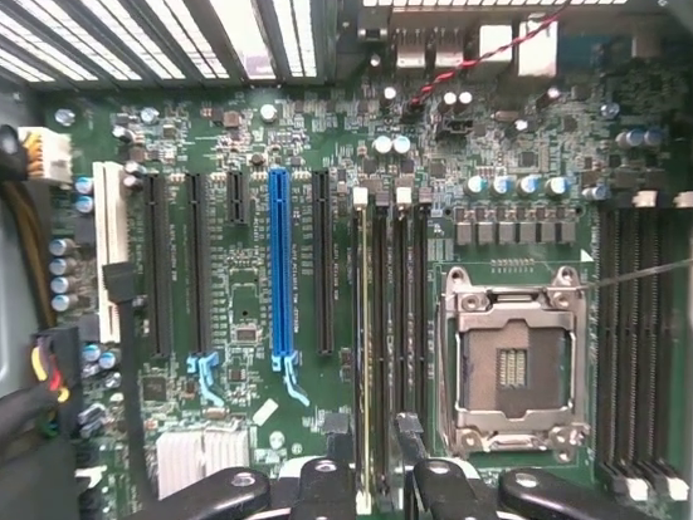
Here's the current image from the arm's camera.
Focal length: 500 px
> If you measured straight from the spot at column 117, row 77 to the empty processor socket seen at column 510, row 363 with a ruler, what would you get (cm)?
About 23.5 centimetres.
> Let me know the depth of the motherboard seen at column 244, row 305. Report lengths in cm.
About 25.0 centimetres.
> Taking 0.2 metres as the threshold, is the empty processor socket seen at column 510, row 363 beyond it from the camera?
Yes.
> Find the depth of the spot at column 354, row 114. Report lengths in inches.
About 9.8 inches.
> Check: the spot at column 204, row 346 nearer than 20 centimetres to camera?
No.
